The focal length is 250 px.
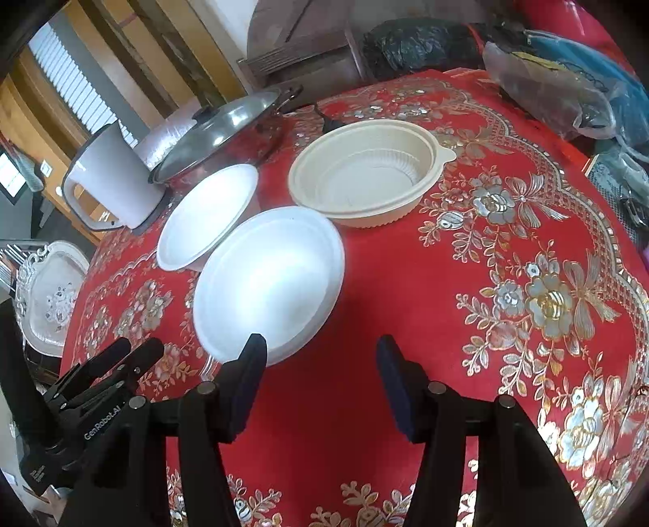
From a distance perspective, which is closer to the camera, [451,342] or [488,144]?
[451,342]

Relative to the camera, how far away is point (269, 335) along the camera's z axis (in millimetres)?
196

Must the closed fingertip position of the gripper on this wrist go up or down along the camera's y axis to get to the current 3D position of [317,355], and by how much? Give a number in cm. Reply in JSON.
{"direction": "down", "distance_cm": 2.4}

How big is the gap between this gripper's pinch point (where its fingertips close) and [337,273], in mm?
45

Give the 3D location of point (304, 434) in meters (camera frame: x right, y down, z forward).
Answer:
(-0.012, 0.114, 0.152)

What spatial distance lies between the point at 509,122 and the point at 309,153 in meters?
0.292

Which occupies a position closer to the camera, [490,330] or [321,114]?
[490,330]

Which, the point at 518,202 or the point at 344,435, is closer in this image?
the point at 344,435

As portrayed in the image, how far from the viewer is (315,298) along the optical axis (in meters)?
0.199

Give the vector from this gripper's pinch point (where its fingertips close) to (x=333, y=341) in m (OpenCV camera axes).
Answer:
(0.008, 0.013, 0.052)

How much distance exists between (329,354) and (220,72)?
97.5cm

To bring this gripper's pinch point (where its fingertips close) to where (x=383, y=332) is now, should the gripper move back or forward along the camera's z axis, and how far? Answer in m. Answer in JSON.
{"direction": "forward", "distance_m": 0.041}

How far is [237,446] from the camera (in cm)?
16.1

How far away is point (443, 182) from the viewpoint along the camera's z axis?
0.710 feet

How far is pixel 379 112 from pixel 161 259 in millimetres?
375

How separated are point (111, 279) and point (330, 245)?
0.524 m

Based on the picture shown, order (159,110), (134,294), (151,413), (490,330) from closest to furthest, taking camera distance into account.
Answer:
1. (151,413)
2. (490,330)
3. (134,294)
4. (159,110)

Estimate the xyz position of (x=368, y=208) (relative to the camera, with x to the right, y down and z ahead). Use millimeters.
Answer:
(33, -47, 170)

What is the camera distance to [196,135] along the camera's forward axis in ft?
1.330

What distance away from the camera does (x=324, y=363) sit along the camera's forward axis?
0.175 m

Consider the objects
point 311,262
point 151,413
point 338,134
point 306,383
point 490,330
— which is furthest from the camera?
point 338,134

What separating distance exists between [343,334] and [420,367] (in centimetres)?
9.6

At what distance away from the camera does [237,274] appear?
215 mm

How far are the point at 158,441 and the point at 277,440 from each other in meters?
0.122

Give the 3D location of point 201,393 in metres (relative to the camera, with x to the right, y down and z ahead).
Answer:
(-0.041, 0.040, 0.071)

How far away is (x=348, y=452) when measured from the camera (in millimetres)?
135

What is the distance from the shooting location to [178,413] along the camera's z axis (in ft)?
0.215
